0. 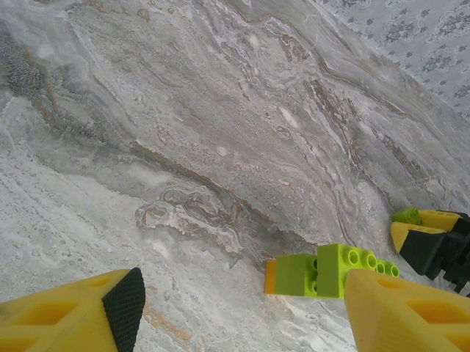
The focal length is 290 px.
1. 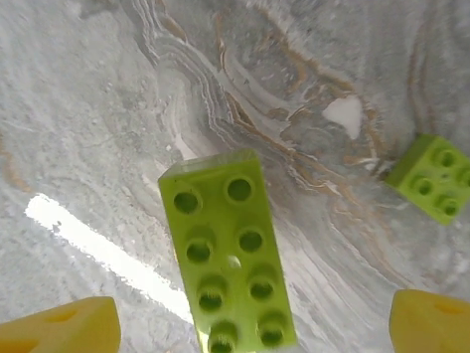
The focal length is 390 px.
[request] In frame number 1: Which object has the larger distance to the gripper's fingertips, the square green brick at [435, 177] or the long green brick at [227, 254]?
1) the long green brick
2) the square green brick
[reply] 2
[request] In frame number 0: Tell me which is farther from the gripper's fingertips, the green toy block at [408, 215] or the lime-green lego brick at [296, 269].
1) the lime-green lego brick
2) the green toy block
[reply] 2
